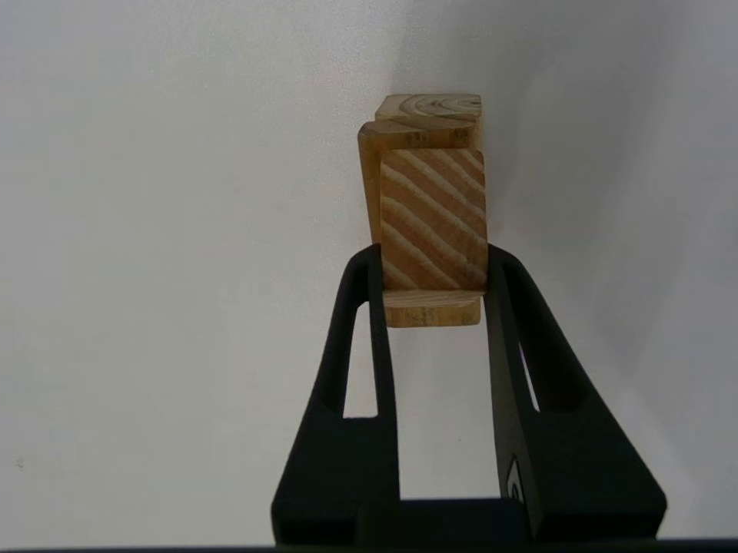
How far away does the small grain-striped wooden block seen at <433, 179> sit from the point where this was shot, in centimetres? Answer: 10.9
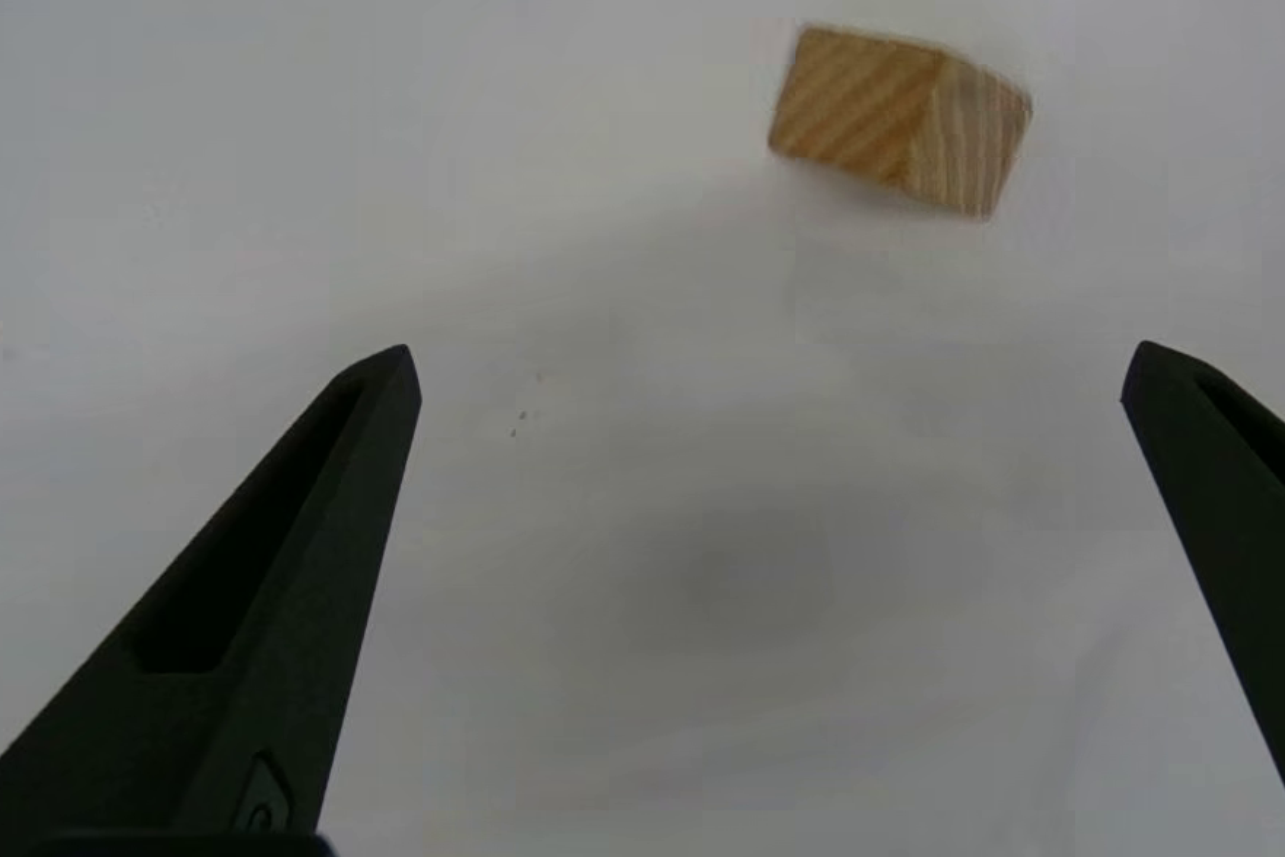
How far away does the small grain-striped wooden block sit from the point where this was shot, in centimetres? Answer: 17.3
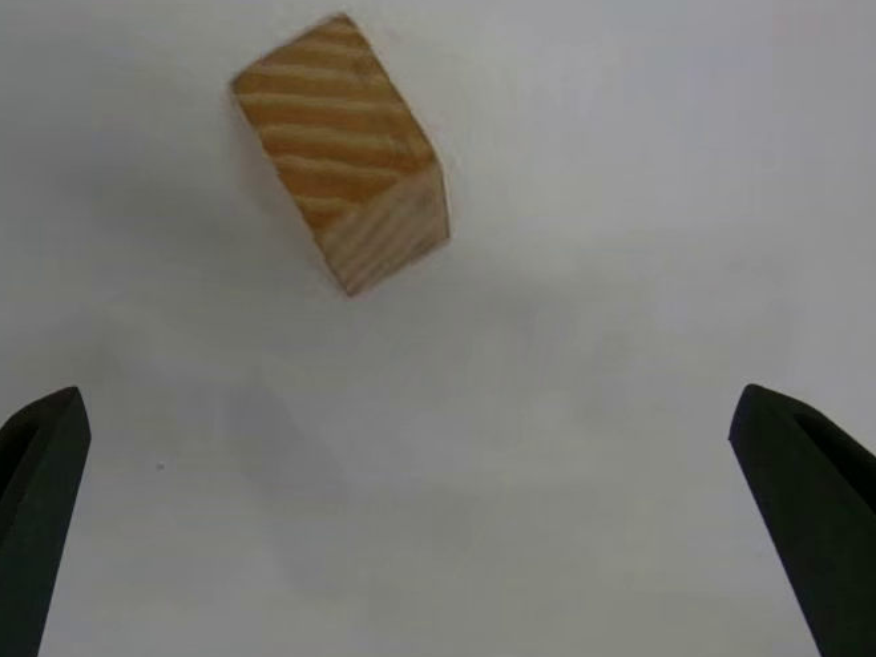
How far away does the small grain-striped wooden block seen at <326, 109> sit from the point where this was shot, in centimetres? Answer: 14.8
